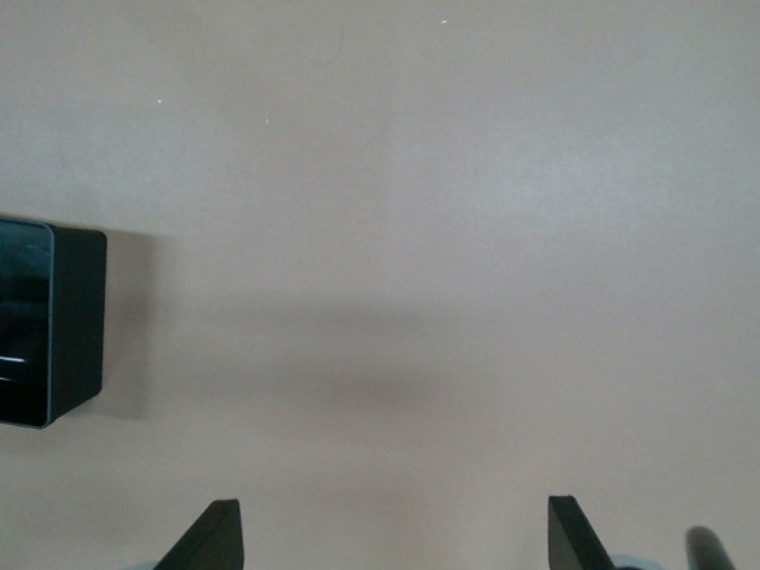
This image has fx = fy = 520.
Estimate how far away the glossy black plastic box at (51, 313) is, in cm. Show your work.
Actual size ~ 22.8 cm
Edges: (51, 225), (51, 422)
Size in pixels = 422 - 225 = 197 px
Distance from the camera = focal length * actual size / size in pixels = 520 * 22.8 / 197 = 60.2 cm
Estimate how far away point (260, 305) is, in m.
0.674
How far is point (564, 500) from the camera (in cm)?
14.6
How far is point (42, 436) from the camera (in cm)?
72.9
